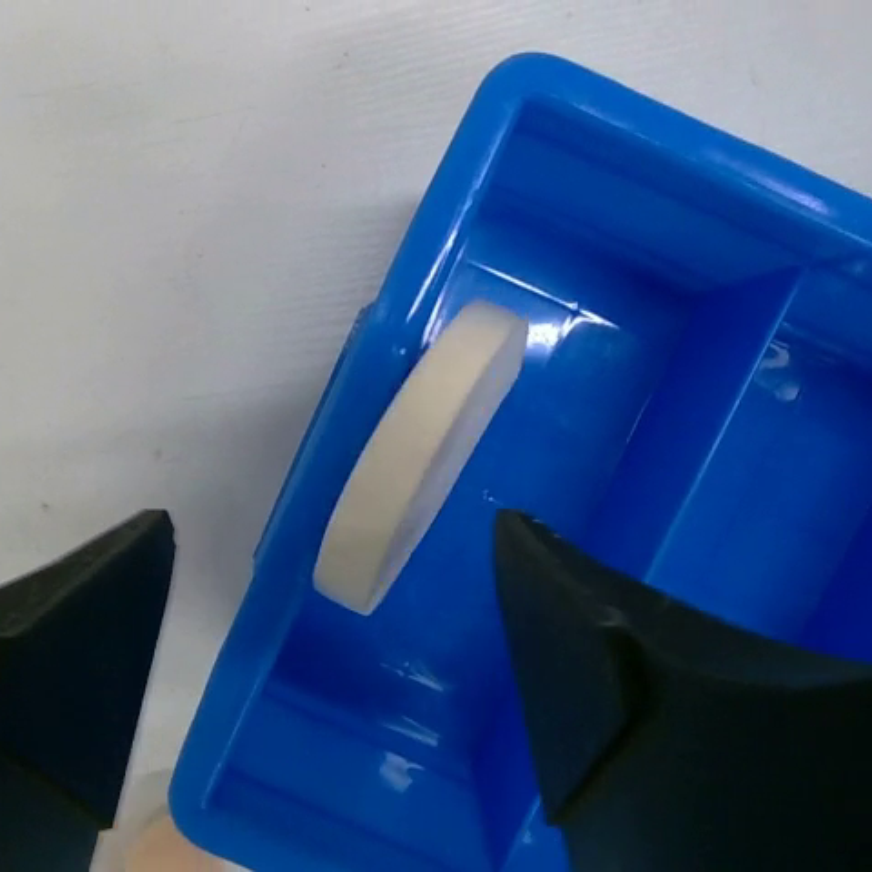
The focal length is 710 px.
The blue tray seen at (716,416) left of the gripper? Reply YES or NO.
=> NO
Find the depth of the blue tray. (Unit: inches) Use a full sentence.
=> The range from the camera to the blue tray is 7.2 inches.
